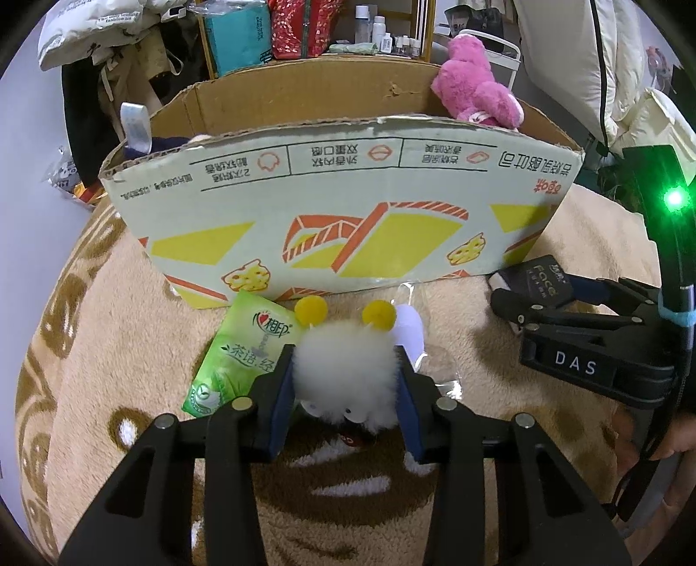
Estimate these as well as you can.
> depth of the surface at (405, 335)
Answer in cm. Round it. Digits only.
14
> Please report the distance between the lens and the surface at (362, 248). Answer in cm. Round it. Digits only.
13
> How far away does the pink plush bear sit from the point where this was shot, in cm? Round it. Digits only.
12
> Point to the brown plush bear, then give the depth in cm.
not in view
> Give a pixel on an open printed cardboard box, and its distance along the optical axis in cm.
(339, 209), 11 centimeters
